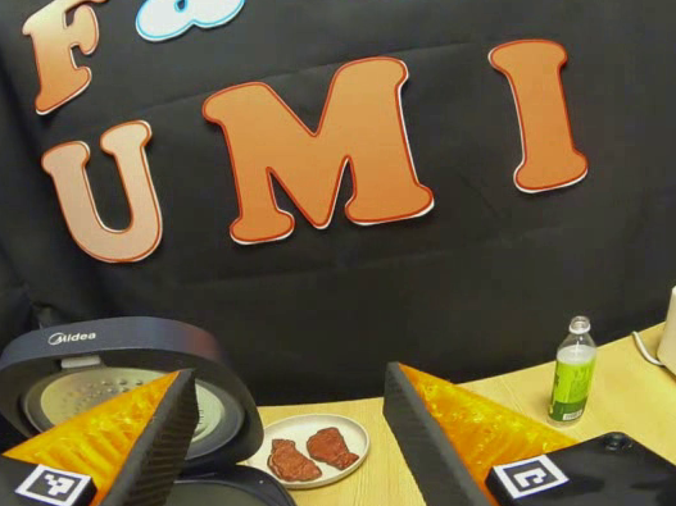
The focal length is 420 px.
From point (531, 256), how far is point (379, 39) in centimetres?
48.5

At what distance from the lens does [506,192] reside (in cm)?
63.4

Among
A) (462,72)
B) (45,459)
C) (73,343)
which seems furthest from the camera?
(462,72)

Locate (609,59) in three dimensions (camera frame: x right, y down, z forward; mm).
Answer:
(517, -365, 547)

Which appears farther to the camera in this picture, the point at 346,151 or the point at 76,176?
the point at 76,176

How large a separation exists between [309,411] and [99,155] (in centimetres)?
70.7

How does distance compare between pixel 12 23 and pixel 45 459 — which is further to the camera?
pixel 12 23

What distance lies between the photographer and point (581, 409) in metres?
0.505

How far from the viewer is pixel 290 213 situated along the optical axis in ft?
2.217

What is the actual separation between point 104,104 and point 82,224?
0.300 m

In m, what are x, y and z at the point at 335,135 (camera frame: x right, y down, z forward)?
(-0.001, -0.211, 0.625)

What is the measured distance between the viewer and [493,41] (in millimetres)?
566

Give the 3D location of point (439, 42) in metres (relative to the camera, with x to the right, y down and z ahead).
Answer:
(0.179, -0.378, 0.572)

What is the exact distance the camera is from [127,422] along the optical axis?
3.99 inches

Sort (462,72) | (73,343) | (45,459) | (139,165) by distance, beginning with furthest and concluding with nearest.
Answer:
(139,165) > (462,72) > (73,343) > (45,459)

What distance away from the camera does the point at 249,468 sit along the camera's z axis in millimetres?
409

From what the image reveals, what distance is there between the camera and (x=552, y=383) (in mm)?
642

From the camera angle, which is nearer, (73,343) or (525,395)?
(73,343)

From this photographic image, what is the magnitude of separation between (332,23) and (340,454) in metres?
0.794

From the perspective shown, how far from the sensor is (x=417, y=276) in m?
0.684

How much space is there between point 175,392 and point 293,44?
656mm

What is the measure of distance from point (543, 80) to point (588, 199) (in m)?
0.241

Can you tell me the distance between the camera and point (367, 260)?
686 millimetres
